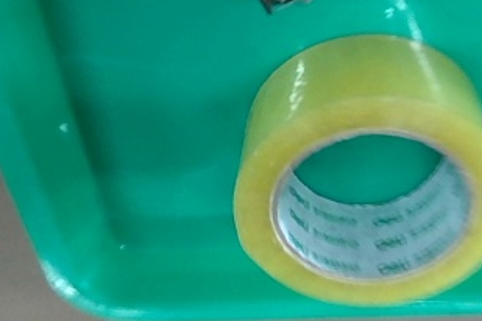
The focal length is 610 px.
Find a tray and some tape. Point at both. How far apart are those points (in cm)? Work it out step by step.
Tray: pixel (111, 70), depth ≈ 25.9 cm
Tape: pixel (403, 250), depth ≈ 27.5 cm
Gap across the image ≈ 15.1 cm
Depth gap = 27.5 - 25.9 = 1.6 cm
Distance = sqrt(gap across the image^2 + depth gap^2) = sqrt(15.1^2 + 1.6^2) = 15.2 cm
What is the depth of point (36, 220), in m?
0.270
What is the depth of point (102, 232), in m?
0.307
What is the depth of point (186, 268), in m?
0.315
